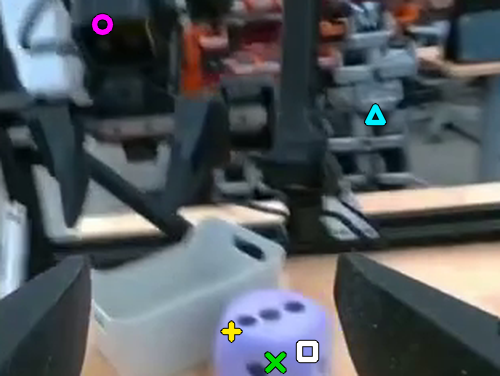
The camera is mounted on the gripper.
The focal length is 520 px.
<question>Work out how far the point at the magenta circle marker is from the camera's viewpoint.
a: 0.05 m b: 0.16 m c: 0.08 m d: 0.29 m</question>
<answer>d</answer>
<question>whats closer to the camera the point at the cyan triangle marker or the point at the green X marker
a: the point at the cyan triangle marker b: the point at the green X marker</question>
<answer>b</answer>
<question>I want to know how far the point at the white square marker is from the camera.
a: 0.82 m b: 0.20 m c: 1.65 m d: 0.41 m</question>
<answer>d</answer>
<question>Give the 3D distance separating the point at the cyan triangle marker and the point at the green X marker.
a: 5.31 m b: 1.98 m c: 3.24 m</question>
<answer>b</answer>
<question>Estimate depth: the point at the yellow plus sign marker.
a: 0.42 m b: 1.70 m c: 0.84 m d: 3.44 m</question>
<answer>a</answer>
